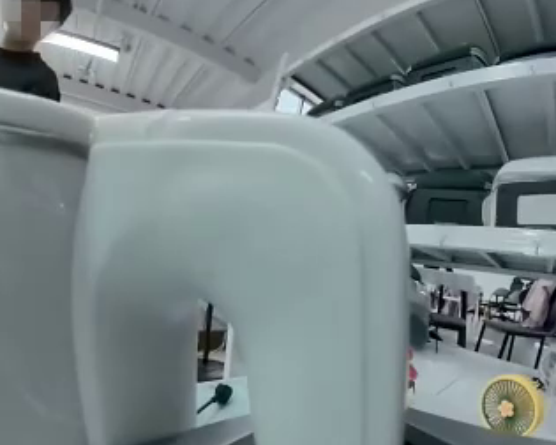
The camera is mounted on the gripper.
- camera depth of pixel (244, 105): 322.4 centimeters
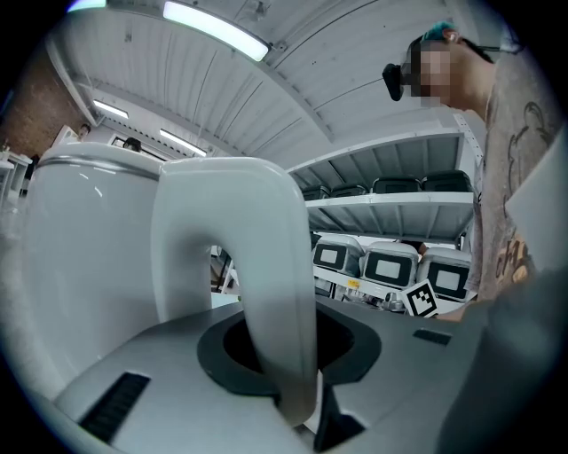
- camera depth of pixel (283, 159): 260.7 centimeters
